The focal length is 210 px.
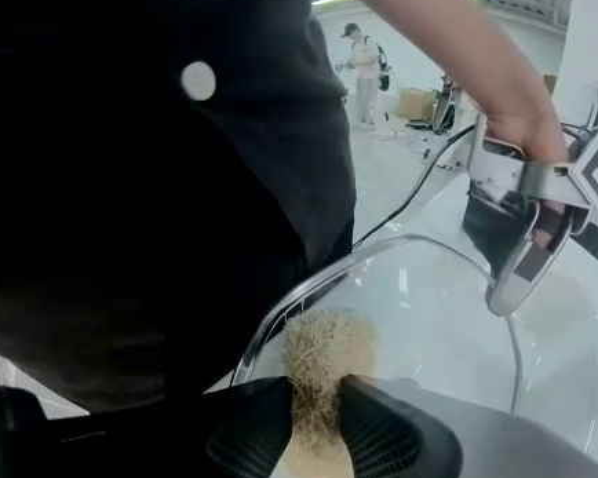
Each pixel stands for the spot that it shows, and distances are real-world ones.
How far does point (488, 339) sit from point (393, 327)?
14.8 centimetres

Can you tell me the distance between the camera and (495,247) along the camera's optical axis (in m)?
0.161

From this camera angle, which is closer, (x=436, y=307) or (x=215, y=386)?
(x=215, y=386)

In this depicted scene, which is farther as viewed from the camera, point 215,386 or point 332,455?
point 215,386

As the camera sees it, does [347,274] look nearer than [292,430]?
No

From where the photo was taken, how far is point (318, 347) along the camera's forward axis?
0.291ft

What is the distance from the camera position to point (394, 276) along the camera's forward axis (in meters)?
0.186

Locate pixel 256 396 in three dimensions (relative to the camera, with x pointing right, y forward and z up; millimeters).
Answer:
(-19, 71, -64)

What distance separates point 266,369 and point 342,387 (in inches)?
2.58

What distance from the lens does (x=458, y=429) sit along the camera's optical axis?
138 mm

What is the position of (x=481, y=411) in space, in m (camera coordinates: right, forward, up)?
(0.220, 0.142, -0.201)

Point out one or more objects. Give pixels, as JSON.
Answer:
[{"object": "glass", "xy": [447, 305]}]

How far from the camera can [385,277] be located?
182mm

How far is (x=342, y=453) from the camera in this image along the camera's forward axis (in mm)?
79

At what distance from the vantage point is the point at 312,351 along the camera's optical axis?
0.289ft

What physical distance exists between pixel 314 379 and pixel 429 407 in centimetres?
20.7

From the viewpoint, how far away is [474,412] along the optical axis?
0.472ft

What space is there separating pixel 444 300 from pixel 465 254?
75mm
